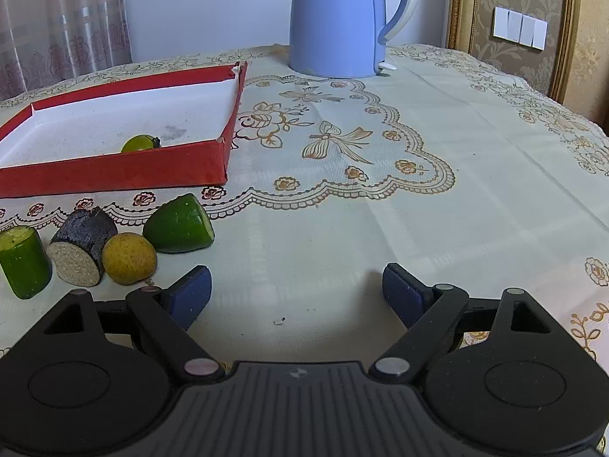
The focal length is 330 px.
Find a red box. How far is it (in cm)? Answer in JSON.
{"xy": [192, 163], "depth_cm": 20.9}
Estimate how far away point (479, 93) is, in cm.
40.9
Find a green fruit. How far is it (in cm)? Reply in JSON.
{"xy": [180, 226], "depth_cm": 16.1}
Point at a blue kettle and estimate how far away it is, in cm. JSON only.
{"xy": [340, 27], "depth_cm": 40.1}
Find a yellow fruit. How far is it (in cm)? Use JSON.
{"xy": [129, 259], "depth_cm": 14.2}
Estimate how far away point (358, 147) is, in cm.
26.9
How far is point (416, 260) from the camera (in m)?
0.167
